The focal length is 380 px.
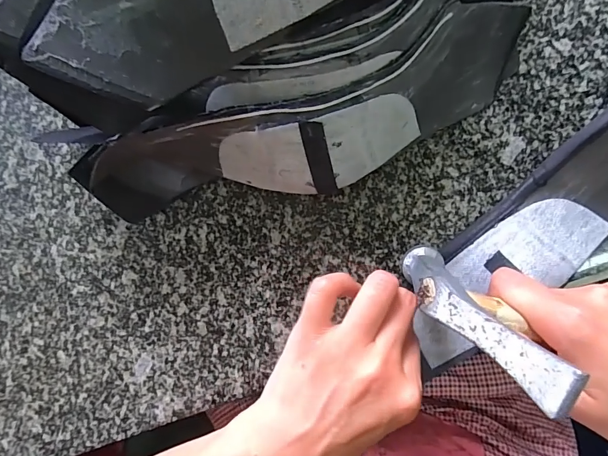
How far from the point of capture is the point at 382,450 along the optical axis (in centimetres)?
37.8

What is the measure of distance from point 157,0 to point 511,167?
9.88 inches

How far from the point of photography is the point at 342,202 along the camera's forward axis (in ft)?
0.962

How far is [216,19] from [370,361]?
7.78 inches

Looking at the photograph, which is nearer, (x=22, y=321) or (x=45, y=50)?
(x=45, y=50)

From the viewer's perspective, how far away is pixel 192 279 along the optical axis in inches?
12.23

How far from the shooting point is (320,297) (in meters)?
0.211

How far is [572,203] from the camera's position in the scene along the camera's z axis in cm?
25.9

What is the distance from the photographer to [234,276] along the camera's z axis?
305 mm

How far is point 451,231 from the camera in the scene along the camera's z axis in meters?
0.279

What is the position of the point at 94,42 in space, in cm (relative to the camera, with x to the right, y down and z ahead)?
(-10.9, -9.7, 20.3)

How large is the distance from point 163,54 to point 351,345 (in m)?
0.189

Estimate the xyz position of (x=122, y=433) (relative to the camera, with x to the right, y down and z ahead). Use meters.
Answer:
(-0.146, 0.167, 0.316)

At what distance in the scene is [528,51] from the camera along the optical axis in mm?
273

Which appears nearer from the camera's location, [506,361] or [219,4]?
[506,361]

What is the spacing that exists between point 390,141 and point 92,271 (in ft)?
0.857

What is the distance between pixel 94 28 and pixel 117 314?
0.215 metres

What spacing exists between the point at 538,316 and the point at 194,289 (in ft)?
0.787

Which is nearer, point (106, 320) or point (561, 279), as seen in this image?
point (561, 279)

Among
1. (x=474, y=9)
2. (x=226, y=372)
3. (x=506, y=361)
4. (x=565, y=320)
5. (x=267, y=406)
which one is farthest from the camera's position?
(x=226, y=372)

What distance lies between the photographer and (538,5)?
0.272 m

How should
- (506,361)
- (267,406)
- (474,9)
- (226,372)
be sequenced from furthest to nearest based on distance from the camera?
(226,372)
(474,9)
(267,406)
(506,361)

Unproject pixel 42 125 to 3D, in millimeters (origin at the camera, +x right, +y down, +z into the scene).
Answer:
(-222, -88, 334)
